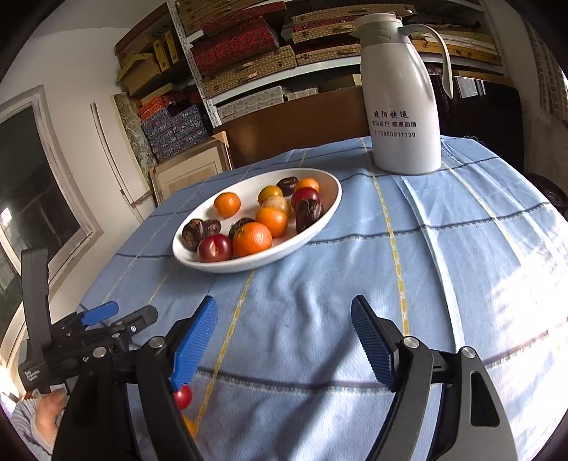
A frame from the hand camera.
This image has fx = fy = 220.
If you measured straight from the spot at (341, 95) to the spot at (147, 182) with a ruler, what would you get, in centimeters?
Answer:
approx. 138.7 cm
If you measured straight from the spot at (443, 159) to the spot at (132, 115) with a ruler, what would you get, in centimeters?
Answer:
approx. 179.5 cm
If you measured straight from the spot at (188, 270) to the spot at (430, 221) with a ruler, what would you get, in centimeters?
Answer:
approx. 32.8 cm
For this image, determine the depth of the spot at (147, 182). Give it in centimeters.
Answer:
approx. 132.1 cm
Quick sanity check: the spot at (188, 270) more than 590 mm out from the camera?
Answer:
no
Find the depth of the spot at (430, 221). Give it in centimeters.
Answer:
approx. 22.0 cm
